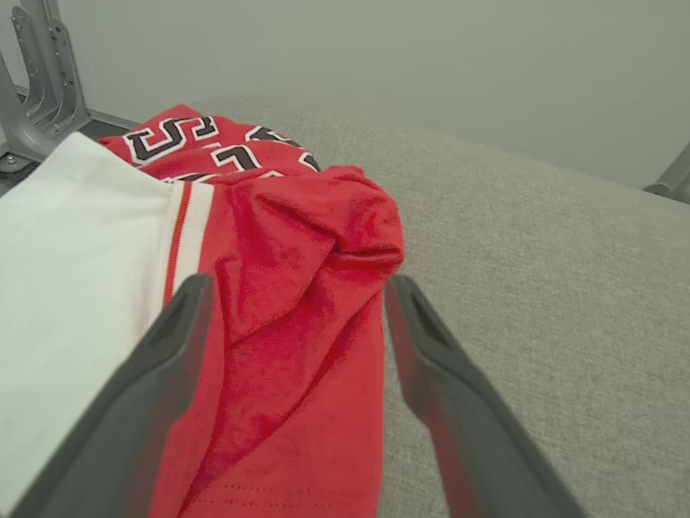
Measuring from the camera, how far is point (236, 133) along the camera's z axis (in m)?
0.261

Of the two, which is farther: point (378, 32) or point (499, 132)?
point (499, 132)

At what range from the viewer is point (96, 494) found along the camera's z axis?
55 millimetres

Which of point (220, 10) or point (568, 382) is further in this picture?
point (220, 10)

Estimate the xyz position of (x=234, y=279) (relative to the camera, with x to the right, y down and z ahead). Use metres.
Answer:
(-0.047, 0.009, 0.182)

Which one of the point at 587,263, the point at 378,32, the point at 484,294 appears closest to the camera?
the point at 484,294

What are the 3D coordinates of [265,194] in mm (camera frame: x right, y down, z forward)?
(-36, -30, 198)

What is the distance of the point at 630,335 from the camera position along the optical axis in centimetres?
24.3

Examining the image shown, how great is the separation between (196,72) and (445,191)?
0.551 meters

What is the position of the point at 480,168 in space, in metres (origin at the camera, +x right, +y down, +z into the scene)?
(0.100, -0.067, 0.340)

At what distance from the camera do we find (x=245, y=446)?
16.0 centimetres

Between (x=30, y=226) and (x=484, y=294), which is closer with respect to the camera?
(x=30, y=226)

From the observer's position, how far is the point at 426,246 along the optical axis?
26.1 centimetres

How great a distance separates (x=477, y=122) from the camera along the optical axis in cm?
65.4

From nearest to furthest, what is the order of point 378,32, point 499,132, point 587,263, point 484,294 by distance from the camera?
point 484,294, point 587,263, point 378,32, point 499,132

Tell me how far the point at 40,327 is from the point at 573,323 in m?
0.245

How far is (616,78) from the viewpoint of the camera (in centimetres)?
58.1

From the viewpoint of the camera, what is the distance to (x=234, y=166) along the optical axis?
22.5cm

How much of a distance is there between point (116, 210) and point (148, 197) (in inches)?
0.58

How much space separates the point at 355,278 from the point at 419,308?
12.4cm

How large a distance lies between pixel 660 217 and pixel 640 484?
0.717ft

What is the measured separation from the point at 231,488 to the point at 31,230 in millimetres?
123

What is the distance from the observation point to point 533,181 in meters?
0.341
